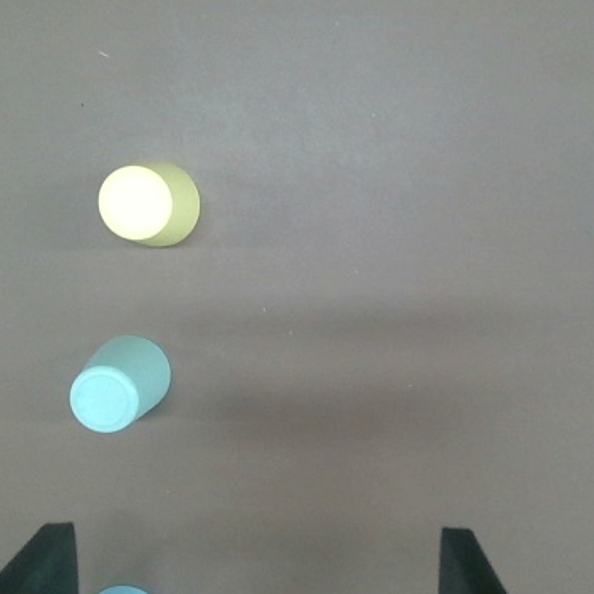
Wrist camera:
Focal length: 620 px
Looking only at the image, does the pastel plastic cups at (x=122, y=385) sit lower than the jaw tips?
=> no
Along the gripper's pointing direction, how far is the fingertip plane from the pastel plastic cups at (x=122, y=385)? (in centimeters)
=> 33.0 cm
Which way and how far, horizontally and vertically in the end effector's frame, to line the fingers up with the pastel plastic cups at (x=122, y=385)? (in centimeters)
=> left: 13.3 cm, then down: 3.3 cm
